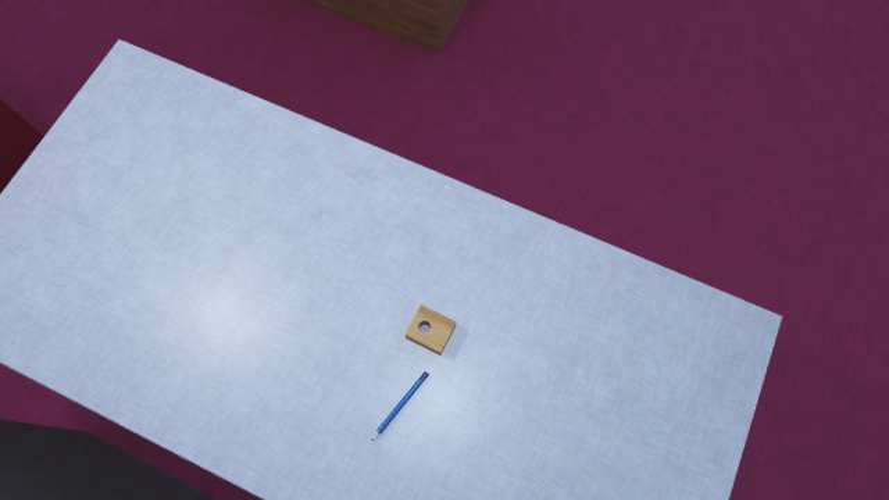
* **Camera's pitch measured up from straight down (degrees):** 20
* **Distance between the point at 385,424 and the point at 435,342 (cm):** 15.4
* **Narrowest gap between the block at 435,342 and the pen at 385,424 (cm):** 3.5
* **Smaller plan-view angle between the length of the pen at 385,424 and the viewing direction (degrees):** 39
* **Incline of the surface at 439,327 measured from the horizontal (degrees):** 0
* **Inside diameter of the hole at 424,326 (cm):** 2.1
